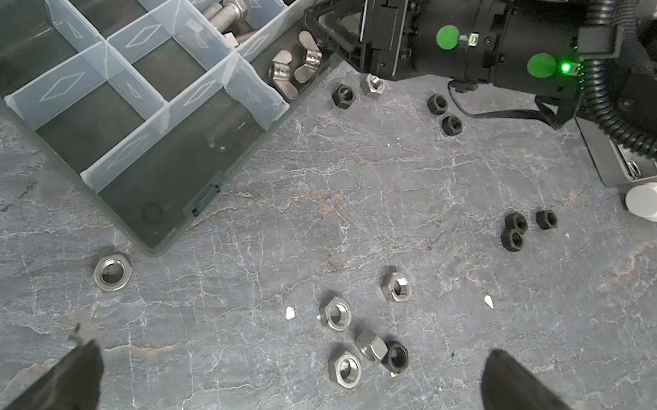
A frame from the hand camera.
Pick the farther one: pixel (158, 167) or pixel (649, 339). Pixel (649, 339).
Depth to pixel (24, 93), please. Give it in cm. 22.0cm.
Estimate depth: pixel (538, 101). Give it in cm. 26.2cm.
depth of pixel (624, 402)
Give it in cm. 48.3cm.
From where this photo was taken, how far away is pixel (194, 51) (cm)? 32.1cm.
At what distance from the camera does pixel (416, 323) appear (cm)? 38.3cm.
